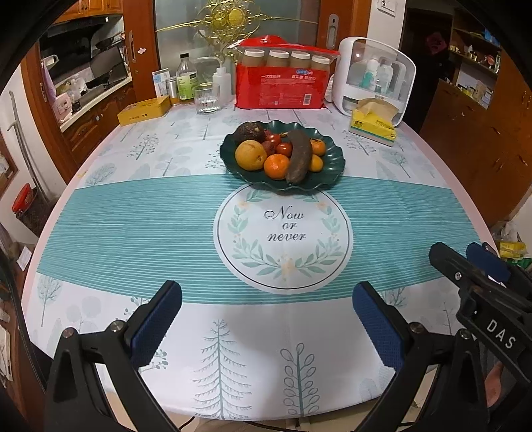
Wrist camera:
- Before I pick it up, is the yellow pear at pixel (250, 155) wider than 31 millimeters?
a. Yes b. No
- a
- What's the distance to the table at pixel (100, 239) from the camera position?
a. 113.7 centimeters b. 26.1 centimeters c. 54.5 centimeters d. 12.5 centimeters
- b
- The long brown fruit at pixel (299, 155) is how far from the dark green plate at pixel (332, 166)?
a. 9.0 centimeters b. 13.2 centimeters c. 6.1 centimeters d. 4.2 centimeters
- a
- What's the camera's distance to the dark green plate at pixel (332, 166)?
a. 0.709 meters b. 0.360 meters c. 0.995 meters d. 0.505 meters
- b
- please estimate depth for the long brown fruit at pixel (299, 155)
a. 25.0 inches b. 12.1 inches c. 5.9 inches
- b
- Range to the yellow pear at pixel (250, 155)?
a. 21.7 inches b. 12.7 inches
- b
